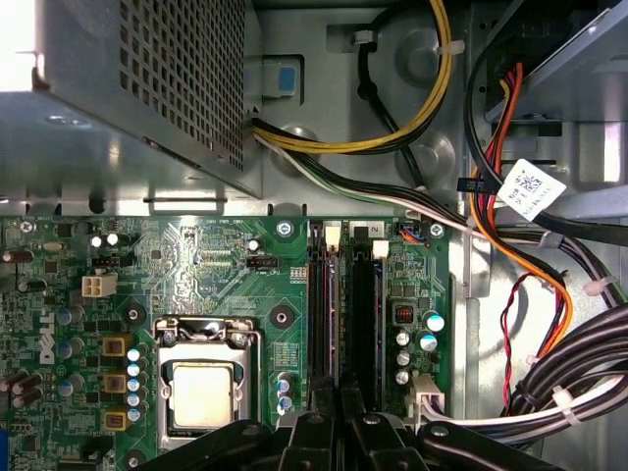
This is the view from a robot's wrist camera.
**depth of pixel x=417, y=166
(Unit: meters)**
0.19

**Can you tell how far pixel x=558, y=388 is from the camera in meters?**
0.12

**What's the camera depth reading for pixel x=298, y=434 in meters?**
0.10

